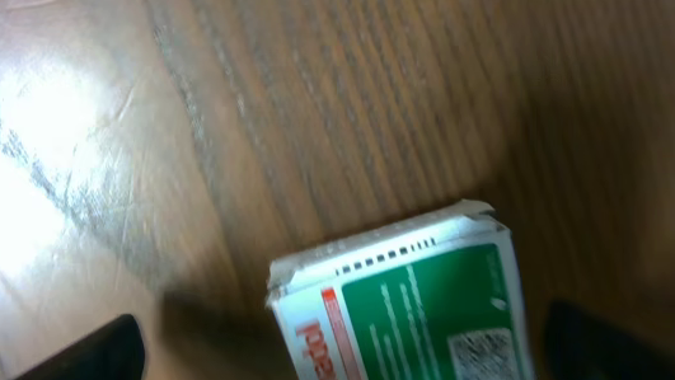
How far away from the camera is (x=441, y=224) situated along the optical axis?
0.089 metres

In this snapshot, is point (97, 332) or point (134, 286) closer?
point (97, 332)

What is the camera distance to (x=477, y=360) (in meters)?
0.092

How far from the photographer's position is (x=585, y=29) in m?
0.108

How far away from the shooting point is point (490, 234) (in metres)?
0.088

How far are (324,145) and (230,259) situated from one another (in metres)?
0.038

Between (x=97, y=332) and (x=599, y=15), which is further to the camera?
(x=599, y=15)

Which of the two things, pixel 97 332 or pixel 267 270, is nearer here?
pixel 97 332

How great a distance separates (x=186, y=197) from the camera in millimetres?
101

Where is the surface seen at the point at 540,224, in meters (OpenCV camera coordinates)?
(0.057, 0.010, 0.116)

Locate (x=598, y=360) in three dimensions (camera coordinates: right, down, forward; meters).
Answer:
(0.048, 0.032, 0.076)

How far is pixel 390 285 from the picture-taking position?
8.8 centimetres

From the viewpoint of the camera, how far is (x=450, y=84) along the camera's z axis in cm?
10.5

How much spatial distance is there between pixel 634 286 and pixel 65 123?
16.2 cm

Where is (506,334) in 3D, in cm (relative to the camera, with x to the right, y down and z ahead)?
(3.7, 3.2, 9.1)

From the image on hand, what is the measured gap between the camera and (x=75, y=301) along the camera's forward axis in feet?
0.331

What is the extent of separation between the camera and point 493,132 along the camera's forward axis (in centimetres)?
10.9

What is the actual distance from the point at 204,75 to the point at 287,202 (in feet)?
0.119

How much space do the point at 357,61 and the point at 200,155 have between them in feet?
0.147

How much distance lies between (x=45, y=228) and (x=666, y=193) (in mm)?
168

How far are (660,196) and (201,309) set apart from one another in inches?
5.25
